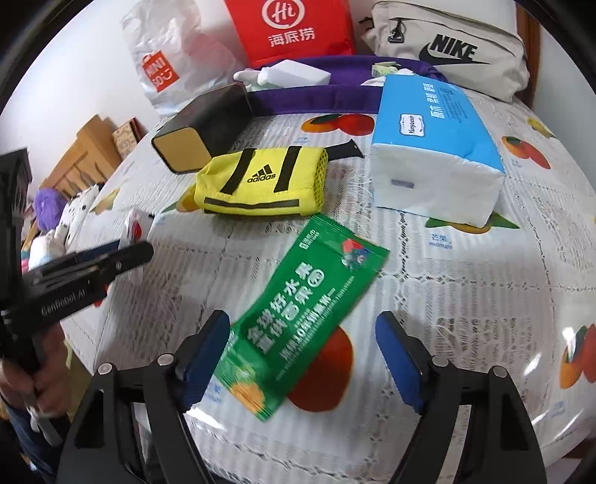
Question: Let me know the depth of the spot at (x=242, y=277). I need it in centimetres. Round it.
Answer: About 15 centimetres.

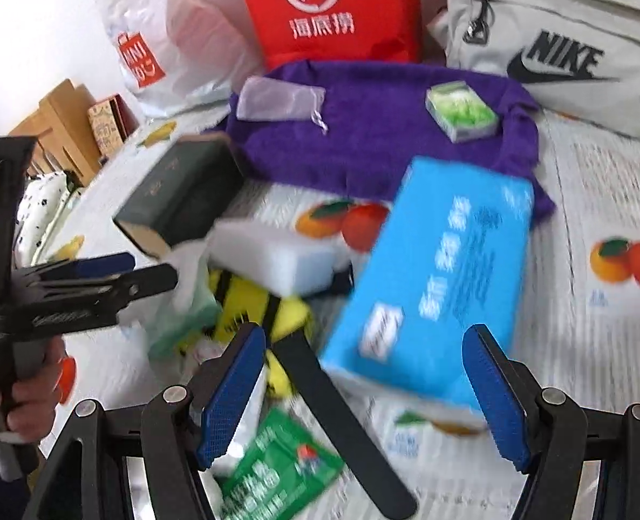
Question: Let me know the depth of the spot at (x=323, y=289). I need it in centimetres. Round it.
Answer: About 24 centimetres.

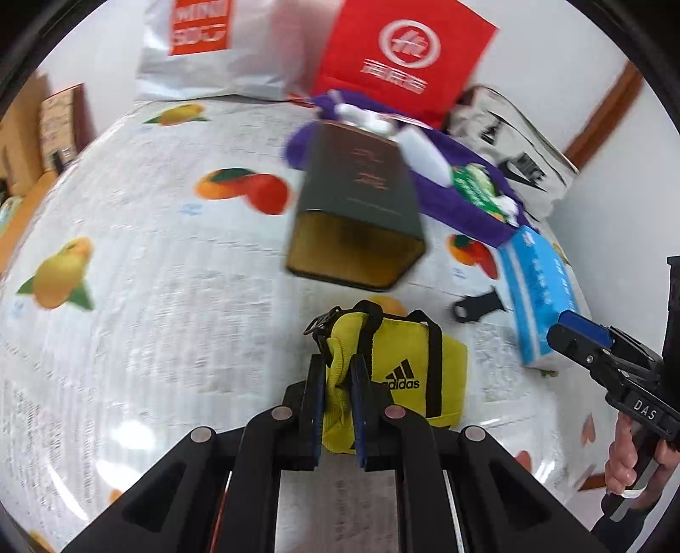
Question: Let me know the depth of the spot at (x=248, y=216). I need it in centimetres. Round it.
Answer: About 18 centimetres.

